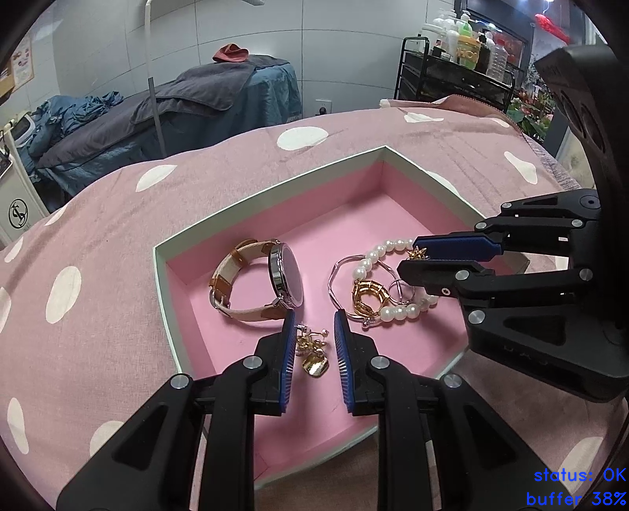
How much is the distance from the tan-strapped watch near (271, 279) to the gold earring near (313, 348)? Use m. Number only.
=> 0.049
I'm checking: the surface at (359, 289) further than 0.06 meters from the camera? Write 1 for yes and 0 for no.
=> 1
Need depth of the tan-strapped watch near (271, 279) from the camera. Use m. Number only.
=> 0.130
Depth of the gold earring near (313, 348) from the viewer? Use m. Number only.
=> 0.138
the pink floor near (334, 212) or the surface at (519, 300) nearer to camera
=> surface at (519, 300)
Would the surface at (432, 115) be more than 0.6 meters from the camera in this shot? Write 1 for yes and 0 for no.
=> 0
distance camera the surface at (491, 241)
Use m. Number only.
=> 0.106
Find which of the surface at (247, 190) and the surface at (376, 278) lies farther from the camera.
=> surface at (247, 190)
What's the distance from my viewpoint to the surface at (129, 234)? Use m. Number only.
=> 0.193
